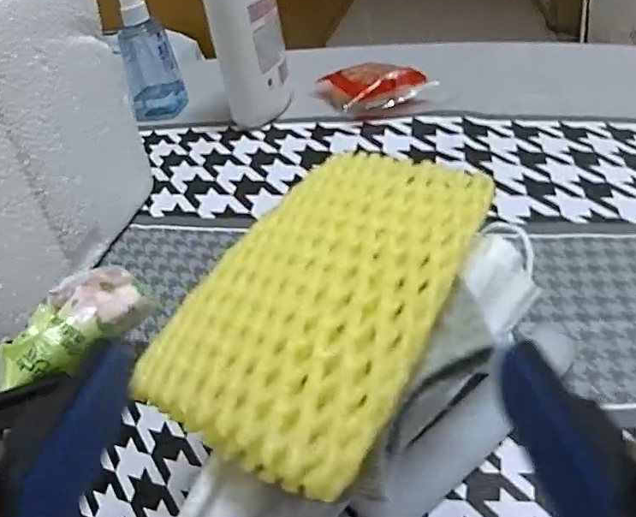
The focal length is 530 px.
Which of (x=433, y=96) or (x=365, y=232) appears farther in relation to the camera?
(x=433, y=96)

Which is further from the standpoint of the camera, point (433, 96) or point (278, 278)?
point (433, 96)

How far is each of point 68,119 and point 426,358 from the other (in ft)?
0.74

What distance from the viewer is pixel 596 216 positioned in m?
0.26

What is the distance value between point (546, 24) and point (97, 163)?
2.94 metres

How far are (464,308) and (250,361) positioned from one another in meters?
0.06

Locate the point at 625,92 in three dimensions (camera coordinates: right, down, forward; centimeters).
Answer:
(25.0, -12.7, 35.7)

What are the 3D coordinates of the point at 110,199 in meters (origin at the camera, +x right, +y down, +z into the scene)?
(-0.125, -0.034, 0.299)

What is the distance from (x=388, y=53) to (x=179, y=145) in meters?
0.22

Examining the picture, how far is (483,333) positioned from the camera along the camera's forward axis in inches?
5.35

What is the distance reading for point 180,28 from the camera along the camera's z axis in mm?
1418

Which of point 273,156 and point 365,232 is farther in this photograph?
point 273,156

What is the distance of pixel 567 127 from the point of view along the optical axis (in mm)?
331

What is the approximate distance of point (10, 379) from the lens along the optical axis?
0.550 feet

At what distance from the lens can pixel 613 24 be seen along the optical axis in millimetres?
1435

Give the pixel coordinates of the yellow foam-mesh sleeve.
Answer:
(322, 313)

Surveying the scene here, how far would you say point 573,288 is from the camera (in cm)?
22.9

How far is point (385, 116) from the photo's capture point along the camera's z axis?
37.5 cm
